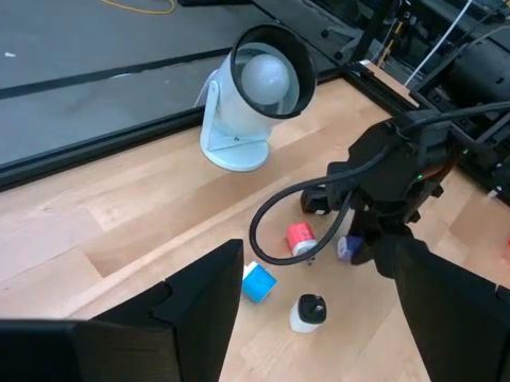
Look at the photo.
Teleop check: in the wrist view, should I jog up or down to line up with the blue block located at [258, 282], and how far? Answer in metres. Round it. Down 0.16 meters
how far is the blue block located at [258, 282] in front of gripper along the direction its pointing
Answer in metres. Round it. 0.21 meters
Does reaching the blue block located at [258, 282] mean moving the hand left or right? Left
